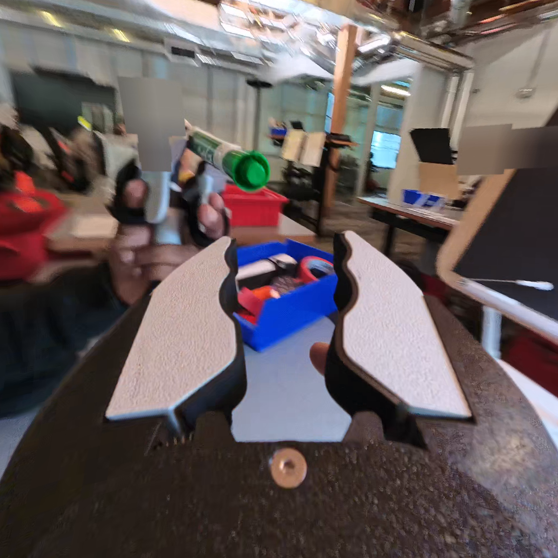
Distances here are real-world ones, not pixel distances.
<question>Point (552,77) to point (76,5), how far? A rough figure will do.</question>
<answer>roughly 659 cm</answer>
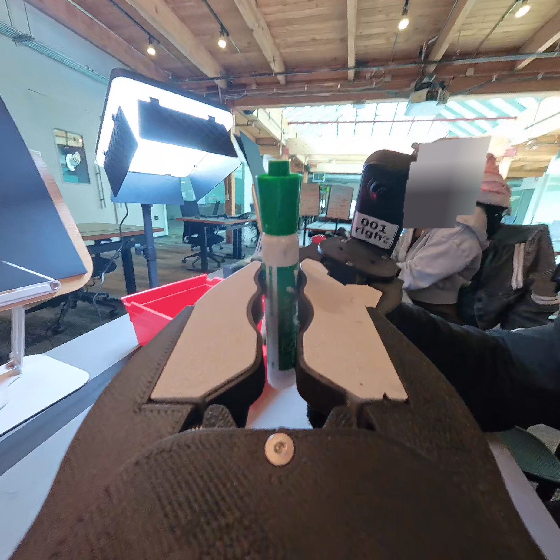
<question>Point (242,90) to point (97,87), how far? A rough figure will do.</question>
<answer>roughly 255 cm</answer>
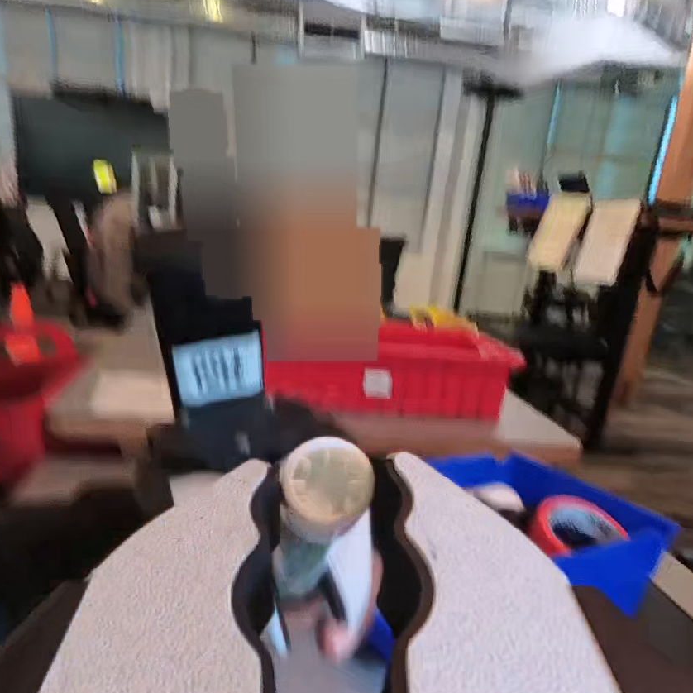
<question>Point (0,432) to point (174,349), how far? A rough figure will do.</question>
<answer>roughly 65 cm</answer>
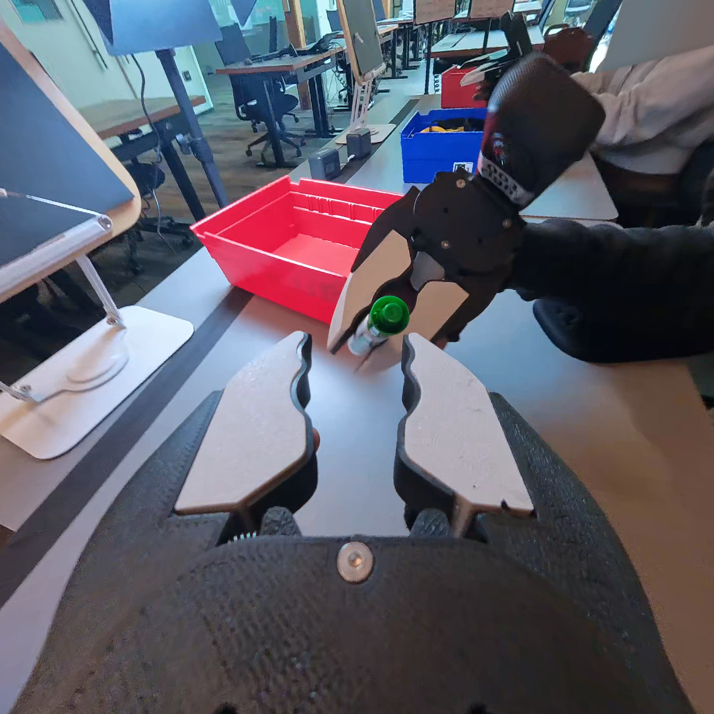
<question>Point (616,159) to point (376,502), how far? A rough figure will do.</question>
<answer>roughly 108 cm</answer>
